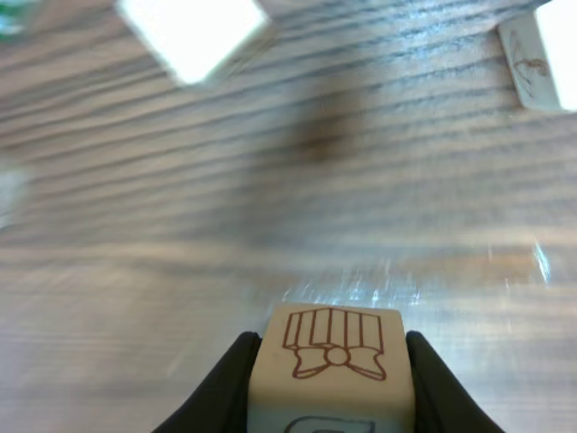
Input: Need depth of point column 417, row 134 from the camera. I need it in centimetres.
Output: 14.4
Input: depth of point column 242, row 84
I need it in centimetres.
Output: 14.8
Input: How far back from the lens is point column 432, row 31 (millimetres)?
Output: 133
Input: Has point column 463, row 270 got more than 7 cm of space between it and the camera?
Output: yep
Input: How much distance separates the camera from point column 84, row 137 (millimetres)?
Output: 164
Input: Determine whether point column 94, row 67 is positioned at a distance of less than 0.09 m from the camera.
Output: nope
